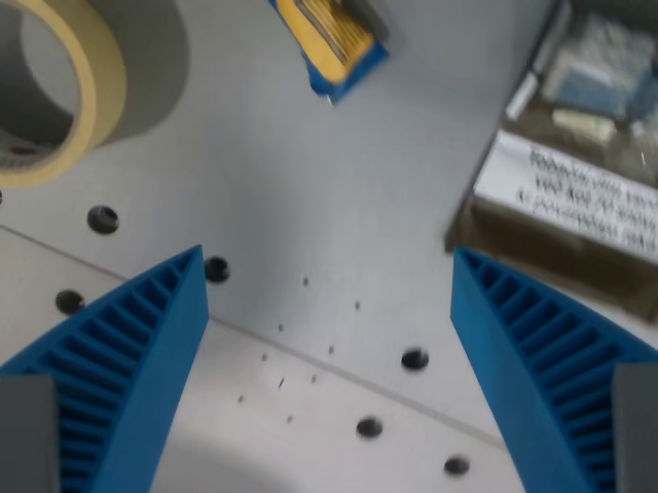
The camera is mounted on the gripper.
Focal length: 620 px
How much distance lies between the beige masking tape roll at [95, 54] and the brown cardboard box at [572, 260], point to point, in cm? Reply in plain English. About 28.1 centimetres.
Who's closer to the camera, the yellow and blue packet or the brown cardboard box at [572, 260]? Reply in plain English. Looks like the yellow and blue packet.
